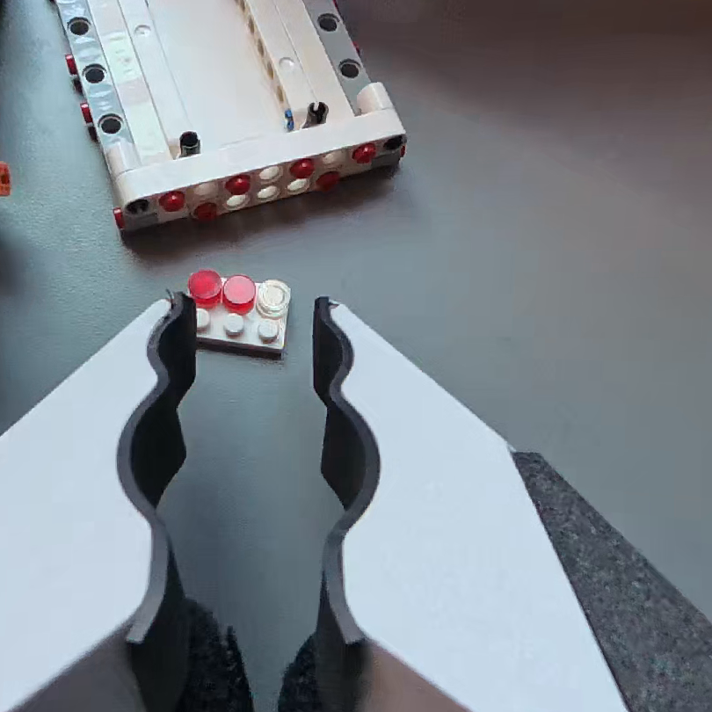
[INFO] closer to viewer the spot at pixel column 451, row 77 vs the spot at pixel column 36, row 608: The spot at pixel column 36, row 608
[INFO] true distance the spot at pixel column 36, row 608 to the spot at pixel column 116, row 460: 24 mm
[INFO] proximity winner the spot at pixel column 281, row 688 vs the spot at pixel column 248, row 54: The spot at pixel column 281, row 688
[INFO] more distant of the spot at pixel column 116, row 460 / the spot at pixel column 241, row 18: The spot at pixel column 241, row 18
[INFO] the spot at pixel column 366, row 511 camera distance: 89 mm
[INFO] range the spot at pixel column 451, row 77 to the spot at pixel column 281, row 688: 164 mm
[INFO] range the spot at pixel column 241, row 18 to the spot at pixel column 248, row 54: 13 mm
